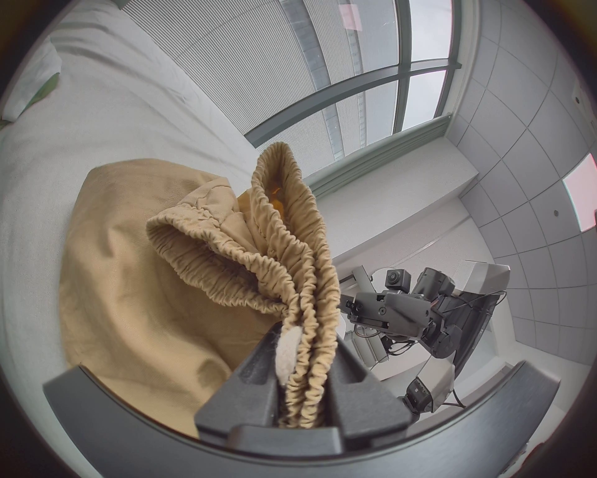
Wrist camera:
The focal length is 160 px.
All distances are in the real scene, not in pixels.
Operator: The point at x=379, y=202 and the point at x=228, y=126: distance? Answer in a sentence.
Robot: They're about 5.8 feet apart.
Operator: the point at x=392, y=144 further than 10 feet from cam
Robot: no
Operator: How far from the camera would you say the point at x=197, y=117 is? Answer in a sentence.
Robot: It's about 1.4 feet away.
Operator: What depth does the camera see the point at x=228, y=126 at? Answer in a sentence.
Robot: Its depth is about 2.3 feet.
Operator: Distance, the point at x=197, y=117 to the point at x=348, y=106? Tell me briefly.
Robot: Roughly 4.2 feet.
